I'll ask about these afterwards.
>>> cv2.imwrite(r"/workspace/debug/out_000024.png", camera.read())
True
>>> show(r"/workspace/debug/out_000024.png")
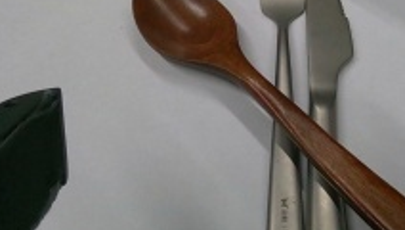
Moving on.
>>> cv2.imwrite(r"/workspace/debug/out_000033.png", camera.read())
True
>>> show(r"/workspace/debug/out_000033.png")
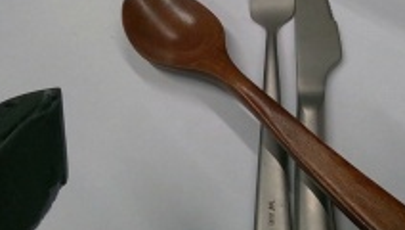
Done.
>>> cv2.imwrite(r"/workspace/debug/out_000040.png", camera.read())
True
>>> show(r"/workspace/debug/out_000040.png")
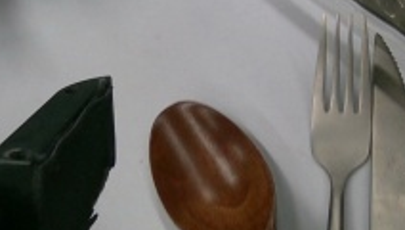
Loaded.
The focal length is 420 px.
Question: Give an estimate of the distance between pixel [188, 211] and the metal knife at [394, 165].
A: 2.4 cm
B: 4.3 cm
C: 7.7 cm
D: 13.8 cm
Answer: C: 7.7 cm

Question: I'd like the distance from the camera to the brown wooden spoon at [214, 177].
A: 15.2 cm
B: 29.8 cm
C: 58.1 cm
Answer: A: 15.2 cm

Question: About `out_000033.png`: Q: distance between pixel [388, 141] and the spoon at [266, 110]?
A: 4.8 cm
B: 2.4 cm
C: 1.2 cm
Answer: A: 4.8 cm

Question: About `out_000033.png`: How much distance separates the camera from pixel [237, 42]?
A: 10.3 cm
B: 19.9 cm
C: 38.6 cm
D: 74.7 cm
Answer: B: 19.9 cm

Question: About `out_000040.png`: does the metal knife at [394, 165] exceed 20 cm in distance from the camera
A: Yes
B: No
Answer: B: No

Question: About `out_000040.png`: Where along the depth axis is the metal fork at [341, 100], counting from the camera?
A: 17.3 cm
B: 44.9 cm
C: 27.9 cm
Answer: A: 17.3 cm

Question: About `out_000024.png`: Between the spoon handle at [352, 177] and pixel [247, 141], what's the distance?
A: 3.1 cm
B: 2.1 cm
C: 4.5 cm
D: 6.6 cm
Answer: C: 4.5 cm

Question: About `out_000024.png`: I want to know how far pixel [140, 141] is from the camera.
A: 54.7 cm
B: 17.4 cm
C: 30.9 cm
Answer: B: 17.4 cm

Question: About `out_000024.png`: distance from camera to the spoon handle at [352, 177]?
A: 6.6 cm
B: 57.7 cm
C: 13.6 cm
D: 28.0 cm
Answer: C: 13.6 cm

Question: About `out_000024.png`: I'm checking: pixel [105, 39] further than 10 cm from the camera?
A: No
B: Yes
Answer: B: Yes

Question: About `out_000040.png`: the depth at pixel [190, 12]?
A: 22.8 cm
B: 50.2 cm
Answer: A: 22.8 cm

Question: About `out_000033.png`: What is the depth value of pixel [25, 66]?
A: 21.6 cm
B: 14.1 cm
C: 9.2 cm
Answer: A: 21.6 cm

